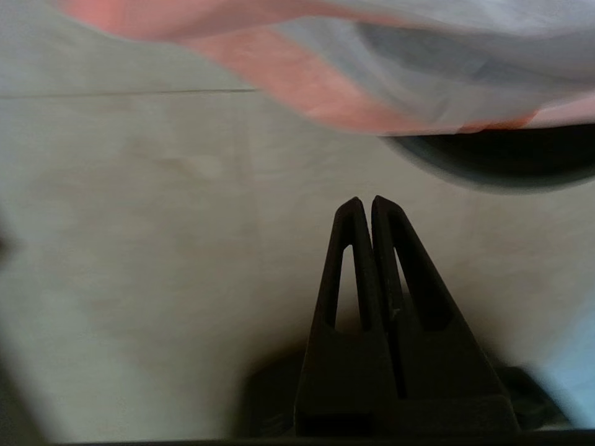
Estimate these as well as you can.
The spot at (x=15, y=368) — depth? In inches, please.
25.3
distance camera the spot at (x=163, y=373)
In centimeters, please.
67.0
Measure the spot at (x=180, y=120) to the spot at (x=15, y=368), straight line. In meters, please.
0.474
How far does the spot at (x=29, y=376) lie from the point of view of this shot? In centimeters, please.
65.9
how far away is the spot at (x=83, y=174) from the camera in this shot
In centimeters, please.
51.0
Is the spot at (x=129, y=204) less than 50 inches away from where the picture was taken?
Yes
